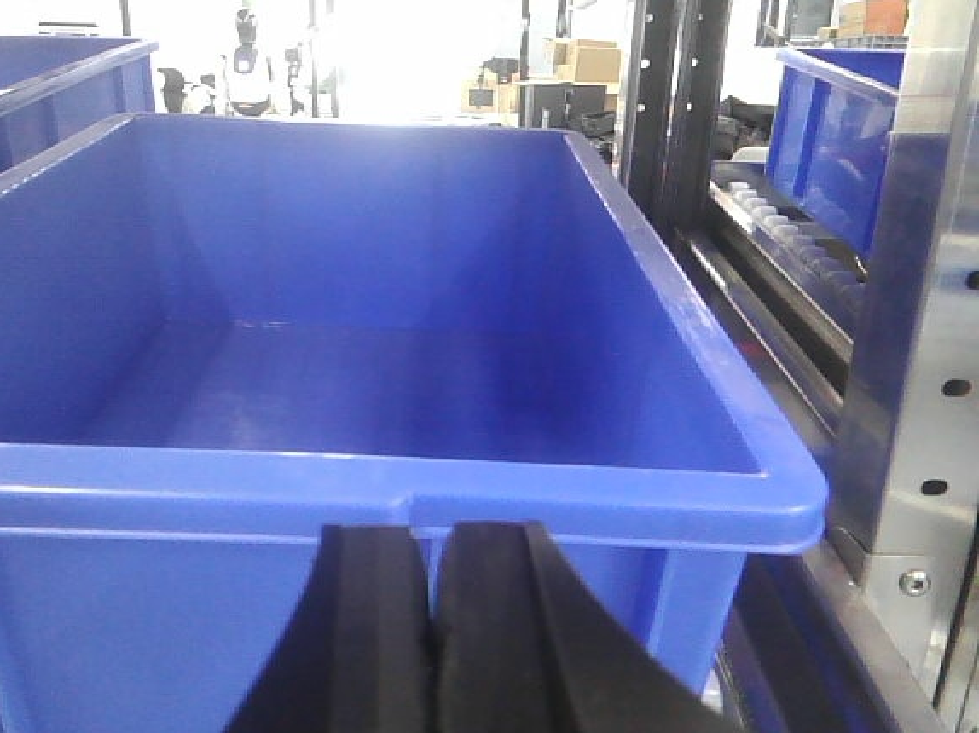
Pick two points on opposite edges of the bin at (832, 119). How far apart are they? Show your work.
Real span ≈ 21.5 cm
Endpoints: (818, 220), (842, 50)
Apparent span = √((842 - 818)² + (220 - 50)²) = 172 px
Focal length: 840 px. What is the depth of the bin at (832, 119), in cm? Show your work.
Distance from the camera = focal length · real span / apparent span = 840 · 21.5 / 172 = 105.0 cm
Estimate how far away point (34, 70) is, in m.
1.050
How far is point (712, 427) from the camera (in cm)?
28.2
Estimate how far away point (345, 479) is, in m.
0.232
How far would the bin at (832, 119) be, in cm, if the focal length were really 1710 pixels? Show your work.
Distance from the camera = focal length · real span / apparent span = 1710 · 21.5 / 172 = 213.8 cm
